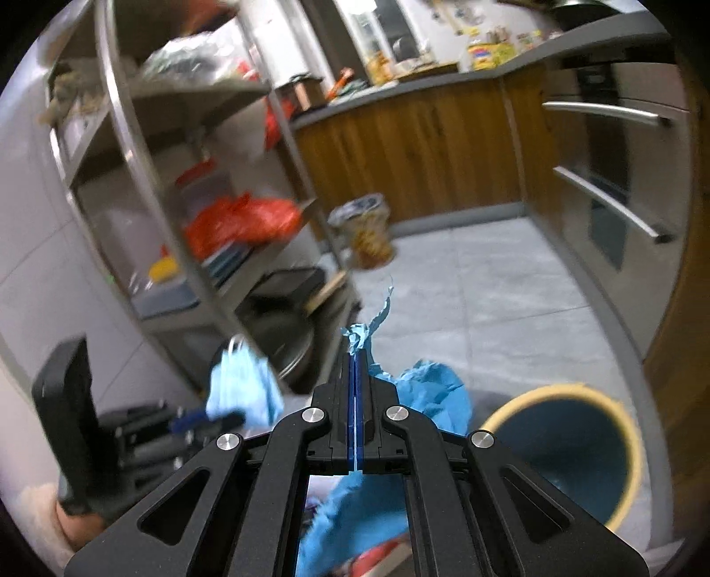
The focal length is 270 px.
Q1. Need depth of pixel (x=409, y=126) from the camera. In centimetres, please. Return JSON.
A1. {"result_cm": 109.5}

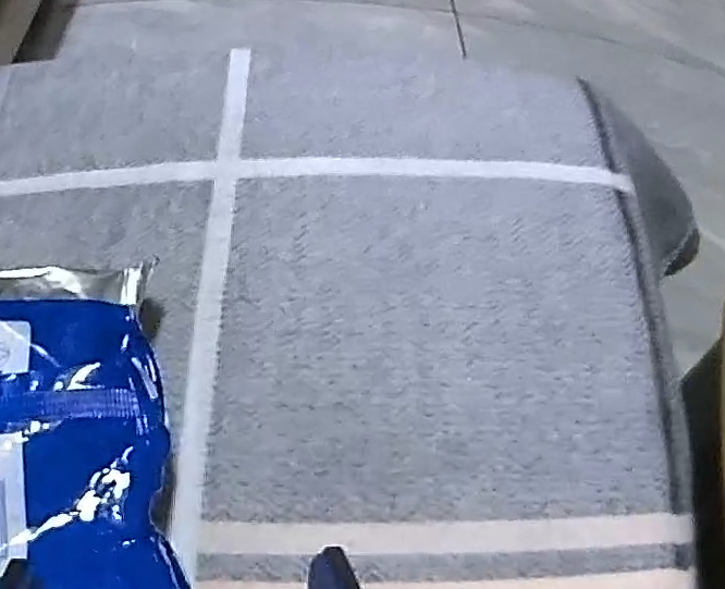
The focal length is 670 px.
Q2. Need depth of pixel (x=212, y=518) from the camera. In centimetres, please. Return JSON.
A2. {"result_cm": 15.6}

